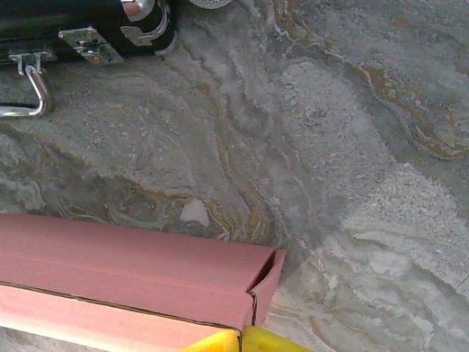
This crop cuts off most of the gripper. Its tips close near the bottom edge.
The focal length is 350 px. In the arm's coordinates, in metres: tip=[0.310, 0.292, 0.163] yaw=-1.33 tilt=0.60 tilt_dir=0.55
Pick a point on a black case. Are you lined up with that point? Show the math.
Black case: at (31, 34)
Where the gripper would land if lowered vertically: (283, 294)
Error right in the picture ≈ -0.153 m
Error up in the picture ≈ 0.173 m
Picture right, in the arm's axes = (cos(yaw), sin(yaw)) = (cos(-1.33), sin(-1.33)) = (0.238, -0.971)
Picture up, in the arm's axes = (-sin(yaw), cos(yaw)) = (0.971, 0.238)
Move = error right × picture right + error up × picture up = -0.153 × (0.238, -0.971) + 0.173 × (0.971, 0.238) = (0.132, 0.190) m
Target = tip + move = (0.310, 0.292) + (0.132, 0.190) = (0.442, 0.482) m
Length of the move = √(0.132² + 0.190²) = 0.231 m
Lined up (within 0.02 m)? 0.231 ≥ 0.02, so no
